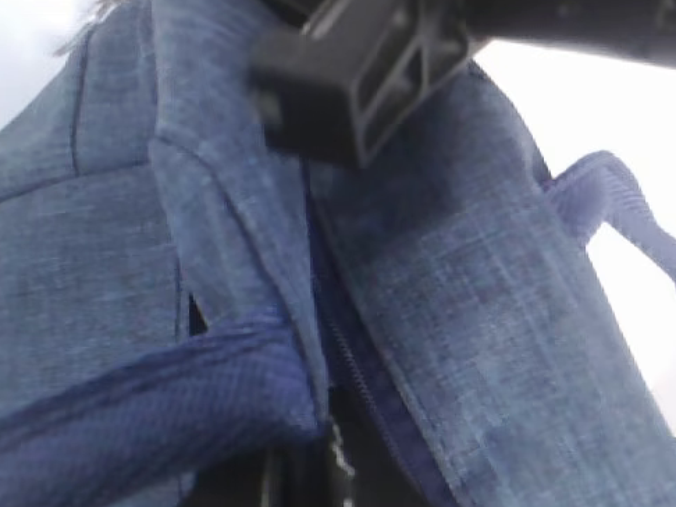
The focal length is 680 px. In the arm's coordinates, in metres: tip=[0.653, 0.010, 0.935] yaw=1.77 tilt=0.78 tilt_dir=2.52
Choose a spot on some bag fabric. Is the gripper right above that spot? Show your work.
Bag fabric: pixel (444, 360)
Spot straight below the gripper: (27, 387)
Gap right in the image ≈ 0.021 m
Gap up in the image ≈ 0.014 m
Image right, in the arm's axes = (cos(yaw), sin(yaw)) = (cos(1.77), sin(1.77)) = (-0.198, 0.980)
Image up, in the arm's axes = (-sin(yaw), cos(yaw)) = (-0.980, -0.198)
Move = gap right × image right + gap up × image up = 0.021 × (-0.198, 0.980) + 0.014 × (-0.980, -0.198) = (-0.018, 0.018) m
Target = tip + move = (0.653, 0.010) + (-0.018, 0.018) = (0.635, 0.028) m
Distance to move = √((-0.018)² + 0.018²) = 0.025 m
Lined up (within 0.02 m)? 0.025 ≥ 0.02, so no
